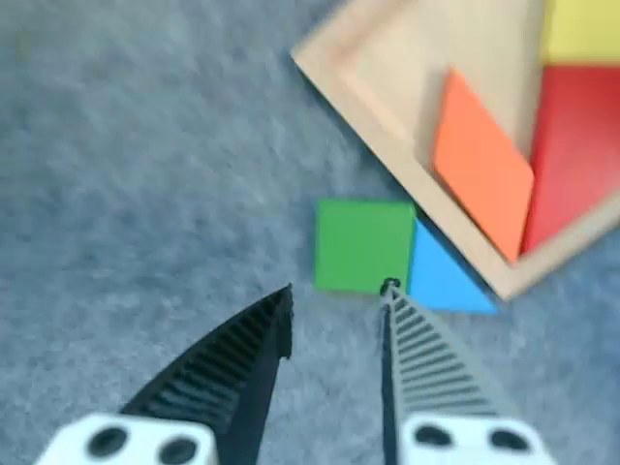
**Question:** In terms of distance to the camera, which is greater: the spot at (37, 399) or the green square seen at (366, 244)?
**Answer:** the spot at (37, 399)

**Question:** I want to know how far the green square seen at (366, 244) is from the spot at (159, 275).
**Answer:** 89 mm

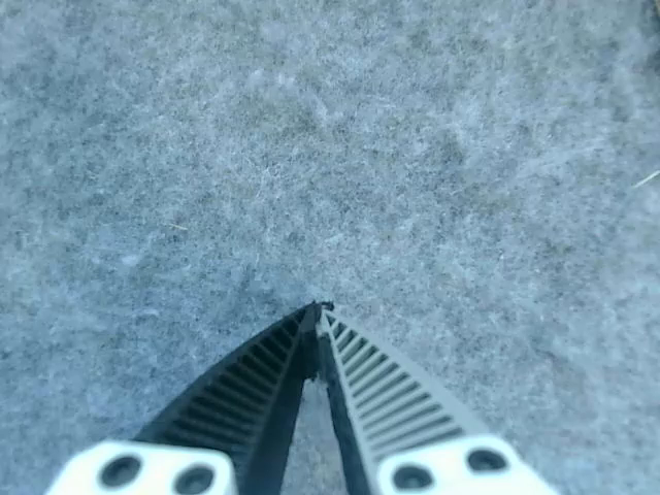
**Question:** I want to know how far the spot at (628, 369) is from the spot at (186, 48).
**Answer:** 159 mm

